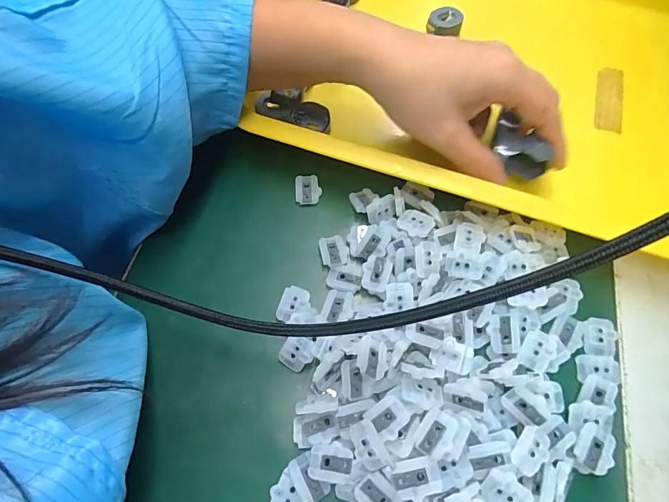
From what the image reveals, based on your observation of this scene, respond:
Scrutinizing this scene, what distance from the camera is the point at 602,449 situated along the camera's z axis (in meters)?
0.20

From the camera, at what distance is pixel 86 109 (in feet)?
0.59

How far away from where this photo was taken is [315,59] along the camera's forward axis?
236mm

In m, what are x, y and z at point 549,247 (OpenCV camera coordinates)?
(0.135, -0.002, 0.260)

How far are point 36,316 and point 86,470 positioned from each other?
68mm

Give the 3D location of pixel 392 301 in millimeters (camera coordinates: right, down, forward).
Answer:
(33, 29, 240)

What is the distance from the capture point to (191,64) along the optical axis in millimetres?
229

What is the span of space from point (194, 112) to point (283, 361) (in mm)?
155

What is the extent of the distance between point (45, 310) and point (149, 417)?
82mm

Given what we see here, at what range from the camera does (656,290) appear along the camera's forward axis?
0.829ft

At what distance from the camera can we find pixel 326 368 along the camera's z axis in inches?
8.52

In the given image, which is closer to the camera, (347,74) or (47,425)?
(47,425)

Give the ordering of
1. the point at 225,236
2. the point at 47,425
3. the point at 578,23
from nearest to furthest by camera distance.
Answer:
the point at 47,425
the point at 225,236
the point at 578,23

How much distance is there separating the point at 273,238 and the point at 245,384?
9.4cm

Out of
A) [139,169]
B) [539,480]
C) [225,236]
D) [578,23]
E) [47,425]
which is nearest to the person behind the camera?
[47,425]

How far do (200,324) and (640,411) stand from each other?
0.810 ft

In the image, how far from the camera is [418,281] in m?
0.24

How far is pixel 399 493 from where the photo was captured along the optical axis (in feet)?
0.61

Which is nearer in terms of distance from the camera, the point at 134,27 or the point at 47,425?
the point at 47,425

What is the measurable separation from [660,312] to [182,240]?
0.978ft

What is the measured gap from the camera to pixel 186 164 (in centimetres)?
23.7

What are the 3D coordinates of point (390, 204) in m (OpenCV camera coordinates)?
(0.036, -0.030, 0.269)

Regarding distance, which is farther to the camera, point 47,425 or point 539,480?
point 539,480
